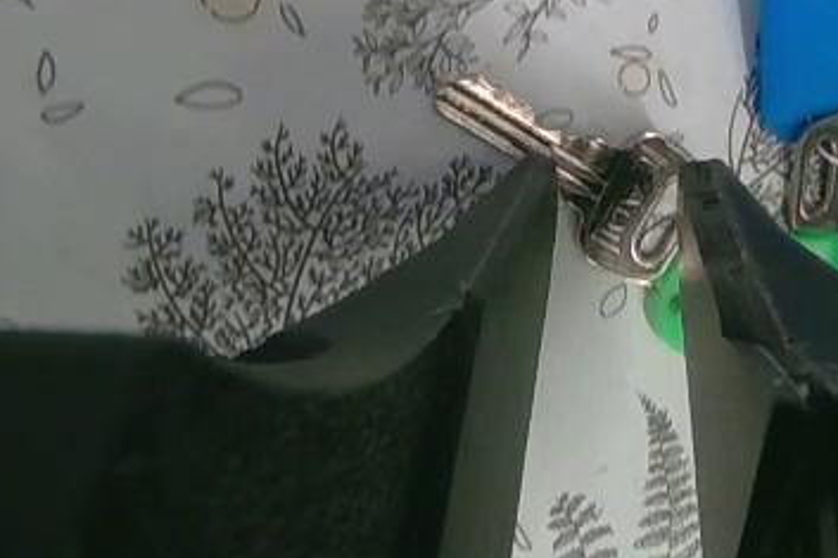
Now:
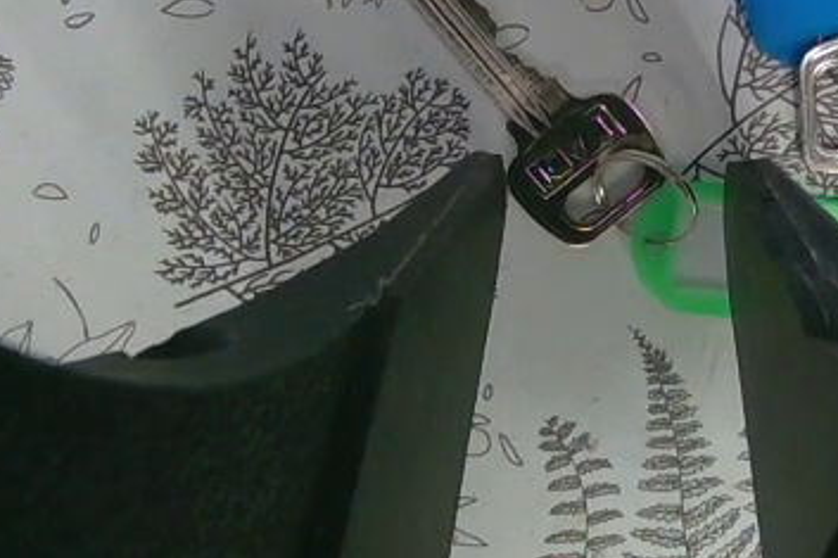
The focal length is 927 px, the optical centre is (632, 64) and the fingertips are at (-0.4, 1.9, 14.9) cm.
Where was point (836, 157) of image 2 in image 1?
[813, 219]
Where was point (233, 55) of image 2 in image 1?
[260, 149]
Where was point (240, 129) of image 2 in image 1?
[261, 232]
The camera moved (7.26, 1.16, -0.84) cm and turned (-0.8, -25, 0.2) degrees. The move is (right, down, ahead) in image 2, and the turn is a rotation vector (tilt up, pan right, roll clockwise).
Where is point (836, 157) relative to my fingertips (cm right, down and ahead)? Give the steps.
Match in image 1: (813, 219)
Lens distortion: small
With the camera's turn undone = (813, 219) rotated by (0.8, 25, -0.2) degrees = (1306, 236)
Parallax in x = 1306 - 836 = 470 px
Pixels from centre = 1306 - 632 = 674 px
Depth = (focal length * move right - pixels from centre * move ahead) / parallax = (927 * 7.26 - 674 * (-0.84)) / 470 = (6730.02 - (-566.16)) / 470 = 7296.18 / 470 = 15.5 cm
Right of the camera = (x - centre x) * depth / focal length = (836 - 632) * 15.5 / 927 = 3.4 cm
Down from the camera = (y - centre y) * depth / focal length = (157 - 64) * 15.5 / 927 = 1.6 cm
From the fingertips = (right, down, depth) - fingertips = (3.4, 1.6, 15.5) - (-0.4, 1.9, 14.9) = (3.8, -0.3, 0.6) cm
Between the fingers? maybe
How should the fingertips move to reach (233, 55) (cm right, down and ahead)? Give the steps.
Match in image 1: (260, 149)
Lens distortion: small
With the camera's turn undone = (260, 149) rotated by (0.8, 25, -0.2) degrees = (683, 131)
Parallax in x = 683 - 233 = 450 px
Pixels from centre = 683 - 632 = 51 px
Depth = (focal length * move right - pixels from centre * move ahead) / parallax = (927 * 7.26 - 51 * (-0.84)) / 450 = (6730.02 - (-42.84)) / 450 = 6772.86 / 450 = 15.1 cm
Right of the camera = (x - centre x) * depth / focal length = (233 - 632) * 15.1 / 927 = -6.5 cm
Down from the camera = (y - centre y) * depth / focal length = (55 - 64) * 15.1 / 927 = -0.1 cm
From the fingertips = (right, down, depth) - fingertips = (-6.5, -0.1, 15.1) - (-0.4, 1.9, 14.9) = (-6.1, -2.0, 0.2) cm
Between the fingers? no
